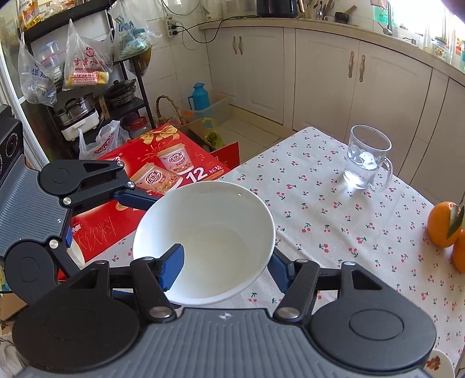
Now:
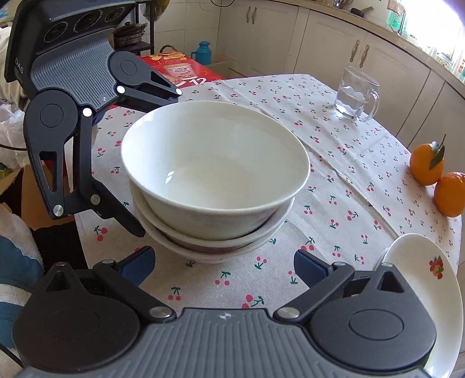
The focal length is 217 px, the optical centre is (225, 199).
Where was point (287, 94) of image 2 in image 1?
[291, 178]
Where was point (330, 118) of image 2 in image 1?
[340, 200]
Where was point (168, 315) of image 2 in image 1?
on the gripper
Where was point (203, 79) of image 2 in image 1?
[201, 170]
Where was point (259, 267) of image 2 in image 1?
out of view
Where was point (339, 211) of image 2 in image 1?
hidden
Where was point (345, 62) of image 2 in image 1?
[344, 79]
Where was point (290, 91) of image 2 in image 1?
[294, 171]
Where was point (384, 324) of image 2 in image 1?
on the gripper
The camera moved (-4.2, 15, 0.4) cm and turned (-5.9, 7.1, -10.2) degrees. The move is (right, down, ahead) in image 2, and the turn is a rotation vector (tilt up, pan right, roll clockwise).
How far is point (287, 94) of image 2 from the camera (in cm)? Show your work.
Same point in image 1: (291, 178)
Lens distortion: too large to triangulate
Estimated depth ≈ 38.1 cm
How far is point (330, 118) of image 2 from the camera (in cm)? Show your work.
Same point in image 1: (340, 200)
Lens distortion: too large to triangulate
Estimated depth ≈ 35.1 cm
